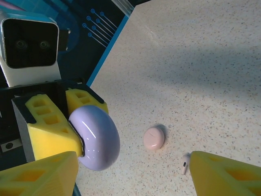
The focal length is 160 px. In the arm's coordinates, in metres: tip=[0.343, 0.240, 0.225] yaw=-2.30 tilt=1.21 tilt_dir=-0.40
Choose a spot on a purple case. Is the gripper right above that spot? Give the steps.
Purple case: at (95, 137)
Going straight down, the gripper lands at: (233, 190)
Error right in the image: about -0.020 m
Error up in the image: about 0.015 m
Image right, in the arm's axes = (cos(yaw), sin(yaw)) = (cos(-2.30), sin(-2.30)) = (-0.666, -0.746)
Image up, in the arm's axes = (-sin(yaw), cos(yaw)) = (0.746, -0.666)
Move = error right * image right + error up * image up = -0.020 * (-0.666, -0.746) + 0.015 * (0.746, -0.666) = (0.025, 0.005) m
New position = tip + move = (0.343, 0.240) + (0.025, 0.005) = (0.368, 0.245) m
Length of the move = sqrt(0.025^2 + 0.005^2) = 0.025 m
Lined up (within 0.02 m)? 0.025 >= 0.02, so no
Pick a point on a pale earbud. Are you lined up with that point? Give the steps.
Pale earbud: at (185, 163)
Going straight down, the gripper lands at: (233, 190)
Error right in the image: about -0.056 m
Error up in the image: about 0.044 m
Image right, in the arm's axes = (cos(yaw), sin(yaw)) = (cos(-2.30), sin(-2.30)) = (-0.666, -0.746)
Image up, in the arm's axes = (-sin(yaw), cos(yaw)) = (0.746, -0.666)
Move = error right * image right + error up * image up = -0.056 * (-0.666, -0.746) + 0.044 * (0.746, -0.666) = (0.070, 0.012) m
New position = tip + move = (0.343, 0.240) + (0.070, 0.012) = (0.413, 0.252) m
Length of the move = sqrt(0.070^2 + 0.012^2) = 0.071 m
Lined up (within 0.02 m)? 0.071 >= 0.02, so no
